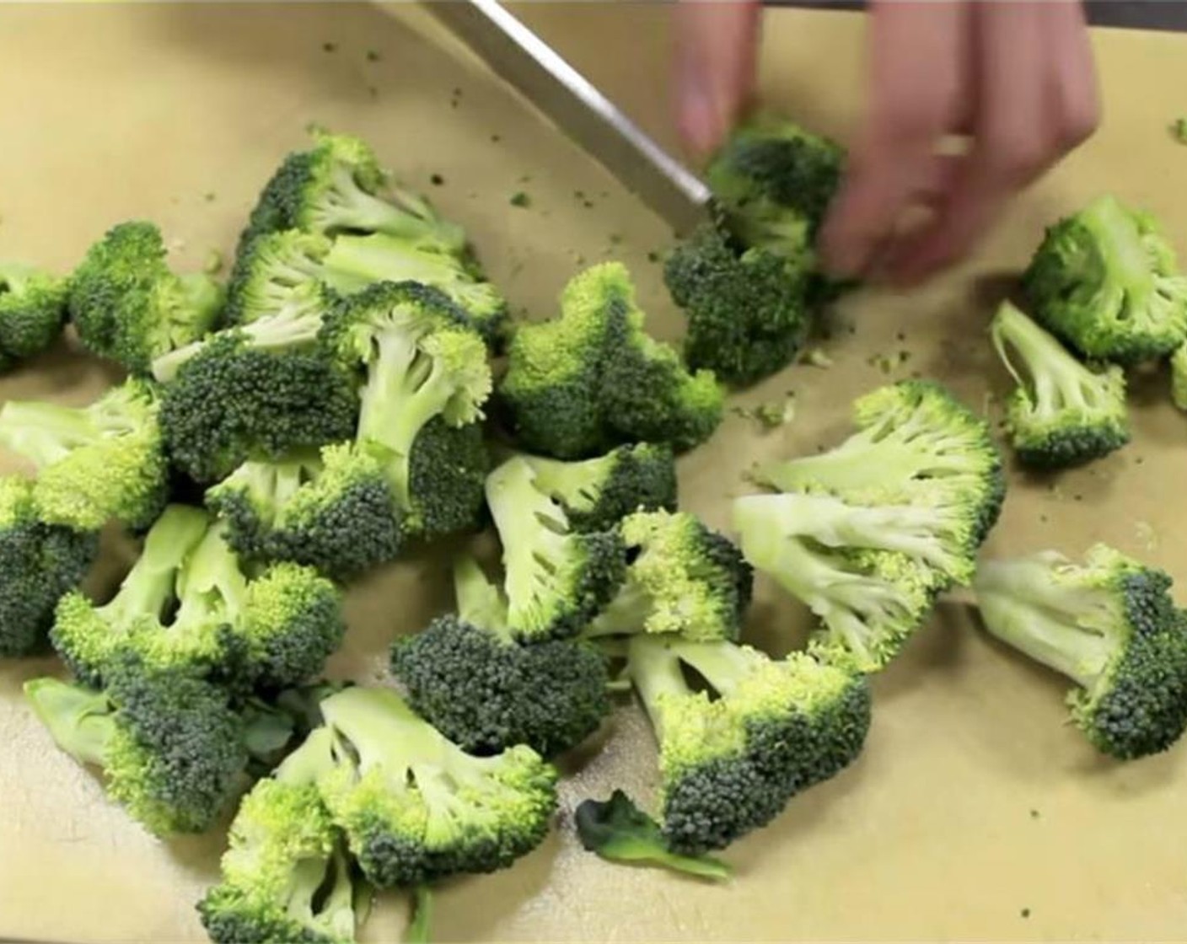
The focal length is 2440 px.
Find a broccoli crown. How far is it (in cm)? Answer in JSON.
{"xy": [427, 793], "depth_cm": 63.9}
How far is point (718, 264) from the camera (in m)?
0.691
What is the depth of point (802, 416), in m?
0.714
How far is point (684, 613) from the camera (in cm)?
65.5
